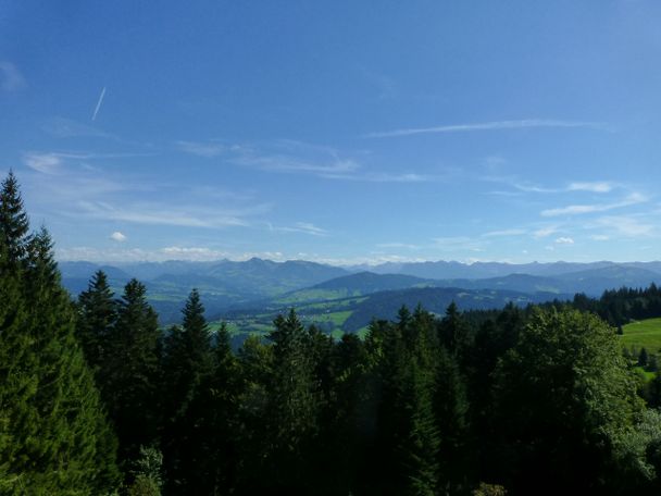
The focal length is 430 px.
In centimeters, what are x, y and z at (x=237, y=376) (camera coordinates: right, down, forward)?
(-872, 1208, 4075)

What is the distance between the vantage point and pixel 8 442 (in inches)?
749

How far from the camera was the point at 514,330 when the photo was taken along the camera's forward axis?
6222 centimetres

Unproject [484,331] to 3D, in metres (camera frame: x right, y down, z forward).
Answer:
(21.81, 11.79, 61.59)

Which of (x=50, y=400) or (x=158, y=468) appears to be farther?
(x=158, y=468)

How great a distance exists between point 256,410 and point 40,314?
18.3 metres

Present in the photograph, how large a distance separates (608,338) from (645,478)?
11094 mm

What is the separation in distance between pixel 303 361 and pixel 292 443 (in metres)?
6.92

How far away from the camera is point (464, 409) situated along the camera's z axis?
3806 centimetres

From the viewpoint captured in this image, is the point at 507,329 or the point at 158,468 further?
the point at 507,329

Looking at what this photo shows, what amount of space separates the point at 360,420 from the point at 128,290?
23914 millimetres

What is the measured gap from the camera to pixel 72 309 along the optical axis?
33344 millimetres

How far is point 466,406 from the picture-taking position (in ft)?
128

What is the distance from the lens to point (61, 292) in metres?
29.8

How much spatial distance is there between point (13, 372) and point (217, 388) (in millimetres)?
21311

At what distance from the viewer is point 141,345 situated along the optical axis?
38.9 metres

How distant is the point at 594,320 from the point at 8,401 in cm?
4039

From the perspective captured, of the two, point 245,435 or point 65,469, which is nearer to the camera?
point 65,469

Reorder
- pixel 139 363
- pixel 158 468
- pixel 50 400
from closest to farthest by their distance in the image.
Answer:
pixel 50 400 < pixel 158 468 < pixel 139 363

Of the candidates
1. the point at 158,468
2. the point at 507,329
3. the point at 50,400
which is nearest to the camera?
the point at 50,400

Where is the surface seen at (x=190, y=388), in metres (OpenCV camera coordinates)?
(-12.17, 12.26, 37.84)

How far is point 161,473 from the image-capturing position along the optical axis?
34875 mm

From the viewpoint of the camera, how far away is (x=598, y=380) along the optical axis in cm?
3419
